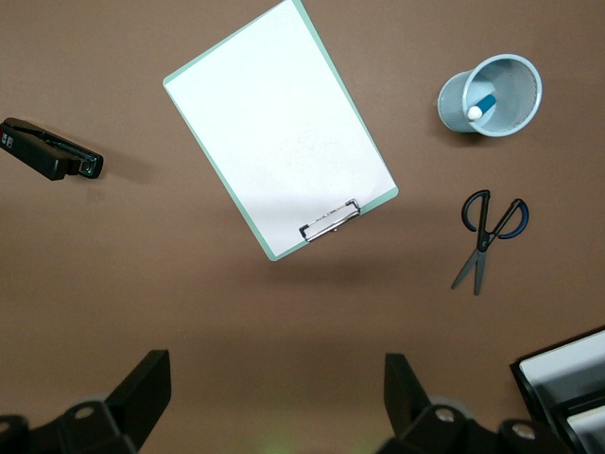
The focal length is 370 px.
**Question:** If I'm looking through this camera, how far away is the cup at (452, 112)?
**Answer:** About 0.463m

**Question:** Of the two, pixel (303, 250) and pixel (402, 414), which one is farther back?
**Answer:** Pixel (303, 250)

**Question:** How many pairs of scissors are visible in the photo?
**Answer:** One pair

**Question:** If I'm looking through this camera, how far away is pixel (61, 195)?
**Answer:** About 0.561m

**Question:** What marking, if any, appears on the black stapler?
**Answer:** Small white lettering

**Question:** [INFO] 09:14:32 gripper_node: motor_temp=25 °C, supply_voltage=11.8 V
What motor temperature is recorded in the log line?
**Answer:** 25 °C

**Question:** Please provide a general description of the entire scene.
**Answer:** The photo shows a brown surface viewed from above, with a clipboard holding white paper, a black stapler, a pair of scissors and a light blue cup containing a small item. Two black gripper fingers extend into view along the bottom edge, and part of a black object with pale panels is visible at the lower right.

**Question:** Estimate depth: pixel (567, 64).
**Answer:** About 0.493m

